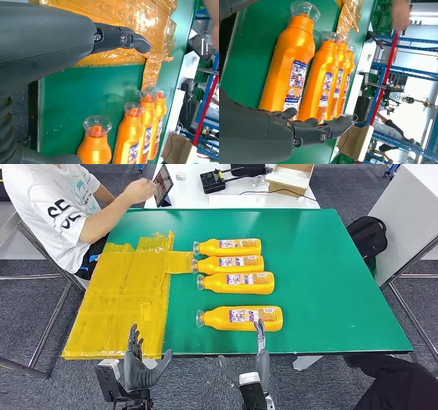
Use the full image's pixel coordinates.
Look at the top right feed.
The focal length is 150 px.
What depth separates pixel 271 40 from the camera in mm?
264

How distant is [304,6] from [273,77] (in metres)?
0.14

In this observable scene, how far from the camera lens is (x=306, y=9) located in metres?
0.27

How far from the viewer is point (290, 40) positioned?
253 millimetres

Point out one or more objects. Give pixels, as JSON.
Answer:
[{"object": "clear plastic cap", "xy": [304, 8]}, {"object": "printed paper-like label", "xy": [297, 76]}]

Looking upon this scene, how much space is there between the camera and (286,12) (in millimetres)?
279

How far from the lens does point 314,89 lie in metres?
0.39

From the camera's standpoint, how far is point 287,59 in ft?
0.84

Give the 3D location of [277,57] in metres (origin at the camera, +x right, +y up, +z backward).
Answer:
(-0.092, 0.044, -0.258)

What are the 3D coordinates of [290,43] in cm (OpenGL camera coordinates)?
(-6.7, 6.7, -25.3)

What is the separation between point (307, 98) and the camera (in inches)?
15.58

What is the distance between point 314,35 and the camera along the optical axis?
0.40 meters
